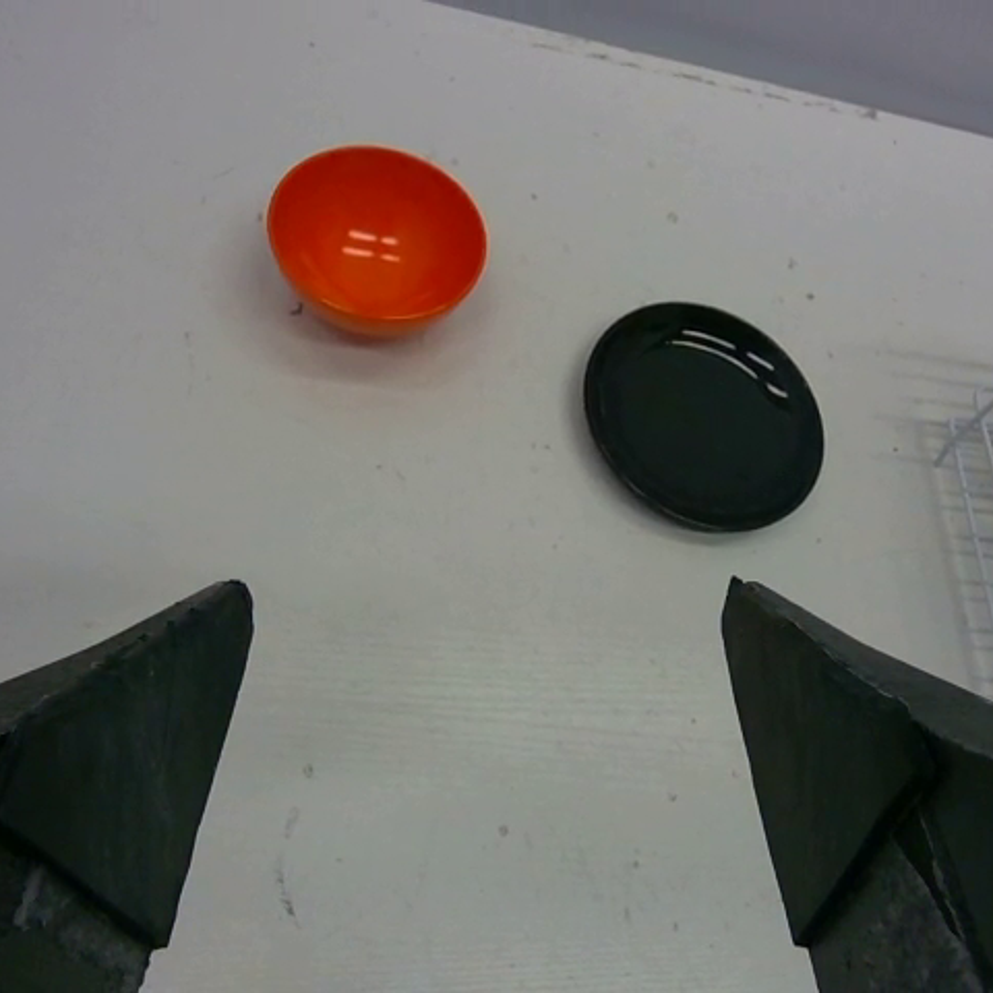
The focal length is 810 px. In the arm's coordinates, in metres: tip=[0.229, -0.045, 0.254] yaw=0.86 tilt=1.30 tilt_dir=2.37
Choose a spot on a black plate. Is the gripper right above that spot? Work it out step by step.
Black plate: at (702, 412)
Where the gripper would land: (375, 790)
Offset right in the picture ≈ 0.173 m
Offset up in the picture ≈ 0.213 m
Picture right, in the arm's axes = (cos(yaw), sin(yaw)) = (cos(0.86), sin(0.86)) = (0.652, 0.758)
Picture up, in the arm's axes = (-sin(yaw), cos(yaw)) = (-0.758, 0.652)
Move = offset right × picture right + offset up × picture up = 0.173 × (0.652, 0.758) + 0.213 × (-0.758, 0.652) = (-0.049, 0.270) m
New position = tip + move = (0.229, -0.045) + (-0.049, 0.270) = (0.180, 0.225) m
Distance to move = √((-0.049)² + 0.270²) = 0.274 m
Lined up (within 0.02 m)? 0.274 ≥ 0.02, so no
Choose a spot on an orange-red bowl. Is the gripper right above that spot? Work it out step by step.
Orange-red bowl: at (379, 238)
Where the gripper would land: (375, 790)
Offset right in the picture ≈ -0.023 m
Offset up in the picture ≈ 0.286 m
Picture right, in the arm's axes = (cos(yaw), sin(yaw)) = (cos(0.86), sin(0.86)) = (0.652, 0.758)
Picture up, in the arm's axes = (-sin(yaw), cos(yaw)) = (-0.758, 0.652)
Move = offset right × picture right + offset up × picture up = -0.023 × (0.652, 0.758) + 0.286 × (-0.758, 0.652) = (-0.232, 0.169) m
New position = tip + move = (0.229, -0.045) + (-0.232, 0.169) = (-0.003, 0.124) m
Distance to move = √((-0.232)² + 0.169²) = 0.287 m
Lined up (within 0.02 m)? 0.287 ≥ 0.02, so no
